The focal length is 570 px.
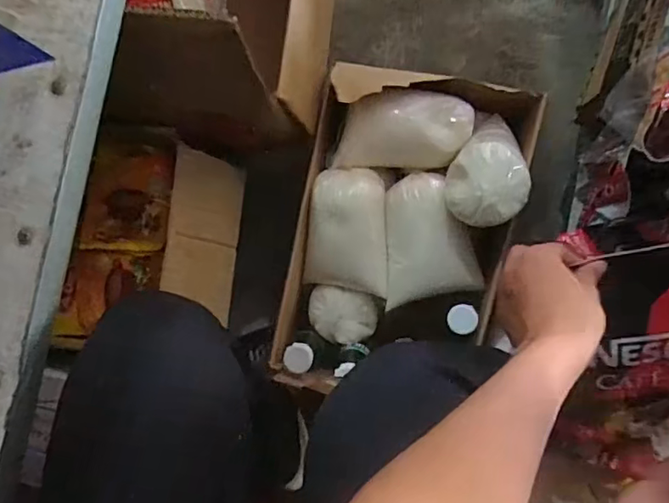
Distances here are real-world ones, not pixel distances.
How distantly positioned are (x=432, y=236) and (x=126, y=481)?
0.443 m

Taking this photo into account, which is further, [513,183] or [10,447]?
[513,183]

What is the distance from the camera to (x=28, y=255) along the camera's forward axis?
0.390 m

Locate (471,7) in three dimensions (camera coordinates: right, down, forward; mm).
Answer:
(222, -395, 922)

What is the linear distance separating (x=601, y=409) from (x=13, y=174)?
0.605 metres

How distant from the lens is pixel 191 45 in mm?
673

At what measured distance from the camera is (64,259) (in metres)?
0.413

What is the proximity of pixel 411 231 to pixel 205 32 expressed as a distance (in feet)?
1.130

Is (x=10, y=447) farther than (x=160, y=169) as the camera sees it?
No

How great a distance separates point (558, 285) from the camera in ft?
1.508

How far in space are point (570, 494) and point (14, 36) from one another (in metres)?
0.799

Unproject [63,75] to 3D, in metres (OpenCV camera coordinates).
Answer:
(-0.191, -0.124, 0.401)

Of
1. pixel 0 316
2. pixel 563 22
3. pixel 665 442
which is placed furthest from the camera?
pixel 563 22

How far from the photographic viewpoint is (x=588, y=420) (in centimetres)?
62.7

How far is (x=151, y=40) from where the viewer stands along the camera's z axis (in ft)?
2.142

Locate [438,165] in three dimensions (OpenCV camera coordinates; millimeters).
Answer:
(132, -109, 720)

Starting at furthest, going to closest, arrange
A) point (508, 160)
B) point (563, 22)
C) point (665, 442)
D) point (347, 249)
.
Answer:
point (563, 22) > point (347, 249) > point (508, 160) > point (665, 442)

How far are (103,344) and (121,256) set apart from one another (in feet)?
0.980

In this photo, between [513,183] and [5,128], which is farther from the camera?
[513,183]

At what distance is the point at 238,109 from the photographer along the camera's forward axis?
0.713 m

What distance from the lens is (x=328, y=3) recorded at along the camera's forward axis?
2.313ft

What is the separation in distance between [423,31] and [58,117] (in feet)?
2.279

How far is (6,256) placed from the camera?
1.288 feet
